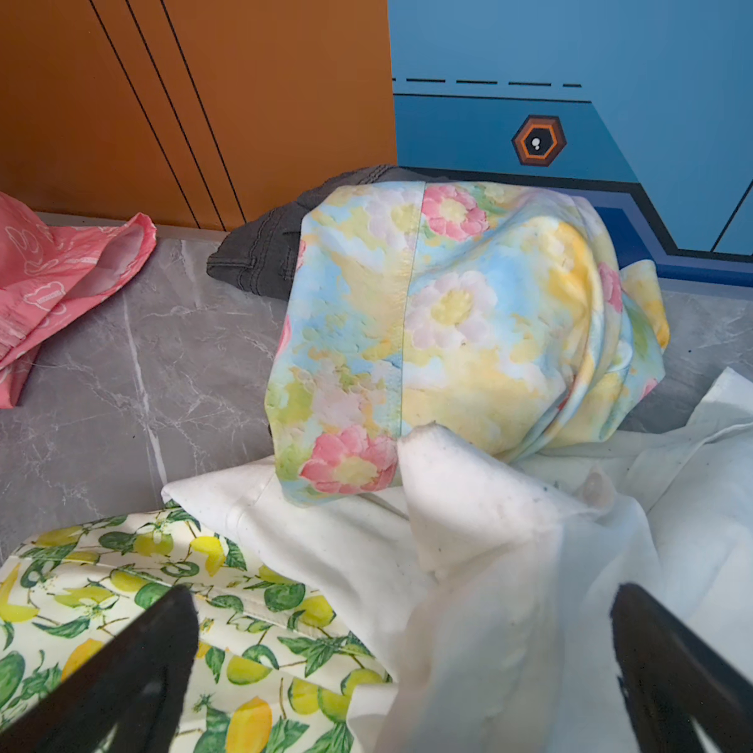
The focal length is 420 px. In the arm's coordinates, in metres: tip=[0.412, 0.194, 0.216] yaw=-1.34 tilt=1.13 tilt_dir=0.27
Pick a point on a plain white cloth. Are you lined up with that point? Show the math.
Plain white cloth: at (728, 554)
Where the gripper would land if lowered vertically: (408, 624)
Error right in the picture ≈ 0.128 m
Error up in the picture ≈ 0.029 m
Picture right, in the arm's axes = (cos(yaw), sin(yaw)) = (cos(-1.34), sin(-1.34)) = (0.229, -0.973)
Picture up, in the arm's axes = (-sin(yaw), cos(yaw)) = (0.973, 0.229)
Move = error right × picture right + error up × picture up = 0.128 × (0.229, -0.973) + 0.029 × (0.973, 0.229) = (0.058, -0.118) m
Target = tip + move = (0.412, 0.194) + (0.058, -0.118) = (0.470, 0.076) m
Distance to move = √(0.058² + (-0.118)²) = 0.131 m
Lined up (within 0.02 m)? 0.131 ≥ 0.02, so no
